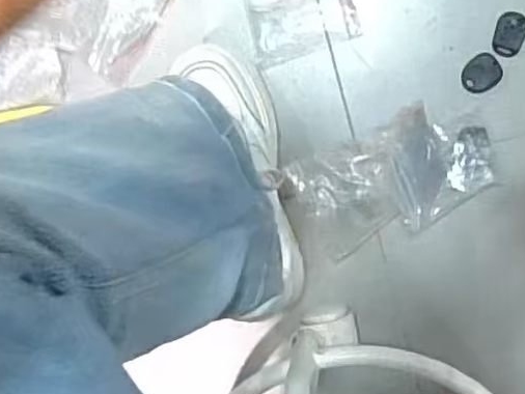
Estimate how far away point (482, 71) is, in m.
0.612
